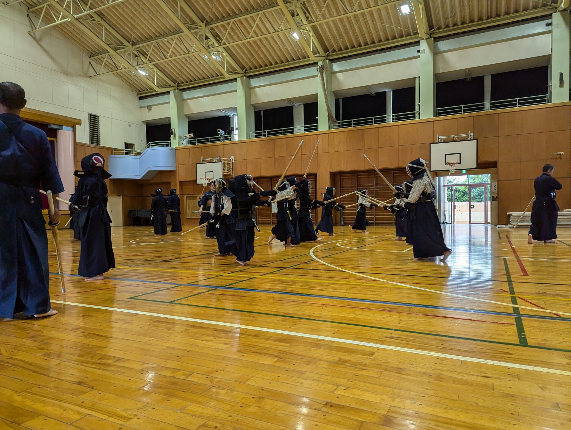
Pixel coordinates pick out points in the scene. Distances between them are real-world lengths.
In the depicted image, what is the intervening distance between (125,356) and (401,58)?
1889 cm

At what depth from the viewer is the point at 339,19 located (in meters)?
17.3

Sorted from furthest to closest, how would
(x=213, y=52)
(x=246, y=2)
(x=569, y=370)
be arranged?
(x=213, y=52)
(x=246, y=2)
(x=569, y=370)

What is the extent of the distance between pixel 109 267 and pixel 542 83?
19.1 meters

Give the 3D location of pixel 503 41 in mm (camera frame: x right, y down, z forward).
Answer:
(9364, -7482, 16062)

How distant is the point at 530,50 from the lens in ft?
51.4

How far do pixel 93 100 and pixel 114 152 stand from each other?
333 cm

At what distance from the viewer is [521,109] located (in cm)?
1563

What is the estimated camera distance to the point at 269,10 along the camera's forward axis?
1680cm

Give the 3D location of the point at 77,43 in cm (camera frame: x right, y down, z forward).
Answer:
(-1204, -994, 2162)

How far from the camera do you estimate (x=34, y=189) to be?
3332 millimetres

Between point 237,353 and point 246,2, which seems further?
point 246,2

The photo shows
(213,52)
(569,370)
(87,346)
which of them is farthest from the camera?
(213,52)

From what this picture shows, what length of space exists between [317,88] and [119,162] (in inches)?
524

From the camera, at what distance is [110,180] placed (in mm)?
23969

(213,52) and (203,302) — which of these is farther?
(213,52)

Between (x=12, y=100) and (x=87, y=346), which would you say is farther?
(x=12, y=100)

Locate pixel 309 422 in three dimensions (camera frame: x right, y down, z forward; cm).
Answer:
(10, 88, 157)

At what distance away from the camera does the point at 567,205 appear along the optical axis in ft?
49.6

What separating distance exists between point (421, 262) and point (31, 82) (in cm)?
2162

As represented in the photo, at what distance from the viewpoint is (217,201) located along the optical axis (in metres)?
6.68

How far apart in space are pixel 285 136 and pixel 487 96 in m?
10.0

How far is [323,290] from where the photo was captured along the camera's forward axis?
418cm
